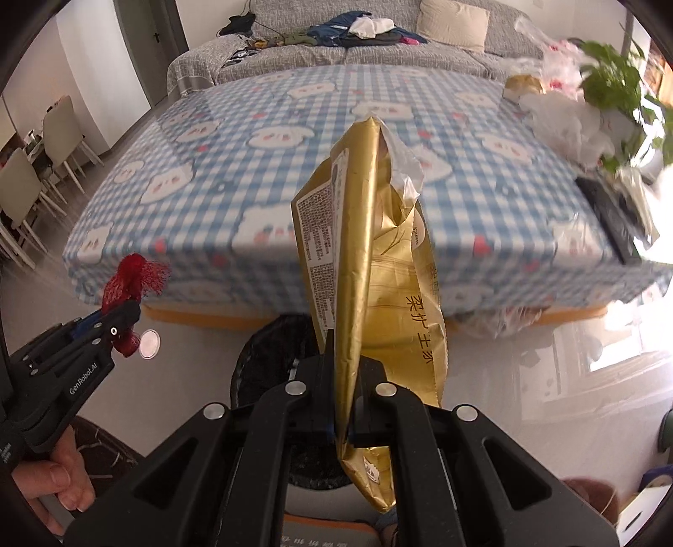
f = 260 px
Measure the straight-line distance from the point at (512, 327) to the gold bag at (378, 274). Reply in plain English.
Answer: That's roughly 46.4cm.
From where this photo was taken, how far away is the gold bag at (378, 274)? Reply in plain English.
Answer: 11.9cm or so.
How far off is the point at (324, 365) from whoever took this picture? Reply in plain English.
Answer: That's 9.1cm.
